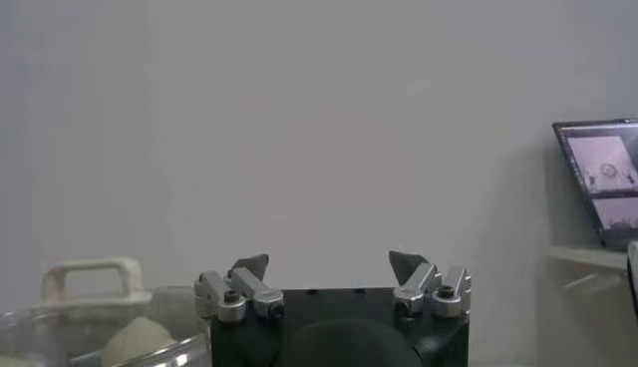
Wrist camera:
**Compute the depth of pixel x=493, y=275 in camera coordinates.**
688 mm

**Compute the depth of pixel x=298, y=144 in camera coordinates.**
679 mm

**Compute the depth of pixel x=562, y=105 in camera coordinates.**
721 mm

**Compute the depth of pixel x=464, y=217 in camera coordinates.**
692 mm

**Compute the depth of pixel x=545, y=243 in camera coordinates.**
697 mm

